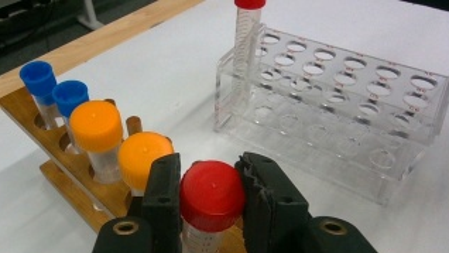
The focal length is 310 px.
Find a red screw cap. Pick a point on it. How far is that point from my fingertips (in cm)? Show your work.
Where the fingertips would meet: at (208, 190), depth ≈ 11.4 cm
Red screw cap: at (212, 194), depth ≈ 8.3 cm
Forward = object depth - fingertip depth = 8.3 - 11.4 = -3.1 cm
Right of the fingertips ≈ -0.1 cm
Down from the fingertips ≈ -0.1 cm
Distance = √(forward² + right² + down²) = √((-3.1)² + (-0.1)² + (-0.1)²) = 3.1 cm
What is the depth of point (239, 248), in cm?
12.9
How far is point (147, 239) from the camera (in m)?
0.062
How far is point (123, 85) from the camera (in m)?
0.350
